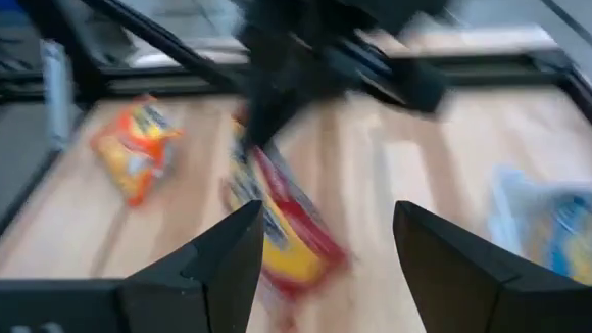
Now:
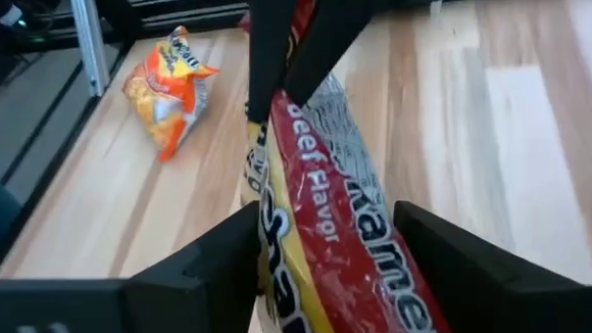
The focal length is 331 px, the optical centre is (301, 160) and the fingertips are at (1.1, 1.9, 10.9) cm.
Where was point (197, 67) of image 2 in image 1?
[167, 131]
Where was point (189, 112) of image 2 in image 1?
[158, 168]
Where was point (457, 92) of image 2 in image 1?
[366, 157]
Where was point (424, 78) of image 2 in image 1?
[342, 145]
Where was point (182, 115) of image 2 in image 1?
[151, 170]
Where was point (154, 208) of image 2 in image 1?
[123, 248]
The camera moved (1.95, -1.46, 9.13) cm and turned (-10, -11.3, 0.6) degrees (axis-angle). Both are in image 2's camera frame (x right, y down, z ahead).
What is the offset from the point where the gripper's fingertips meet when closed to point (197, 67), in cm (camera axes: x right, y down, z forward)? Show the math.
In image 1: (167, 131)
Lens distortion: small
With the camera's turn undone = (167, 131) rotated by (10, 11.3, -0.6) degrees = (235, 76)
Disparity in x = 235 - 197 = 38 px
Pixels from centre = 235 - 301 = -66 px
Depth = (focal length × move right - pixels from centre × move ahead) / disparity = (331 × 1.95 - (-66) × 9.13) / 38 = (645.45 - (-602.58)) / 38 = 1248.03 / 38 = 32.8 cm
Right of the camera = (x - centre x) × depth / focal length = (197 - 301) × 32.8 / 331 = -10.3 cm
Down from the camera = (y - centre y) × depth / focal length = (67 - 160) × 32.8 / 331 = -9.2 cm
From the fingertips = (right, down, depth) - fingertips = (-10.3, -9.2, 32.8) - (1.1, 1.9, 10.9) = (-11.4, -11.1, 21.9) cm
Between the fingers? no
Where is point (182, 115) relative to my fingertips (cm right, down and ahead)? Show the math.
In image 1: (151, 170)
Lens distortion: small
With the camera's turn undone = (151, 170) rotated by (10, 11.3, -0.6) degrees = (223, 114)
Disparity in x = 223 - 182 = 41 px
Pixels from centre = 223 - 301 = -78 px
Depth = (focal length × move right - pixels from centre × move ahead) / disparity = (331 × 1.95 - (-78) × 9.13) / 41 = (645.45 - (-712.14)) / 41 = 1357.59 / 41 = 33.1 cm
Right of the camera = (x - centre x) × depth / focal length = (182 - 301) × 33.1 / 331 = -11.9 cm
Down from the camera = (y - centre y) × depth / focal length = (115 - 160) × 33.1 / 331 = -4.5 cm
From the fingertips = (right, down, depth) - fingertips = (-11.9, -4.5, 33.1) - (1.1, 1.9, 10.9) = (-13.0, -6.4, 22.2) cm
Between the fingers? no
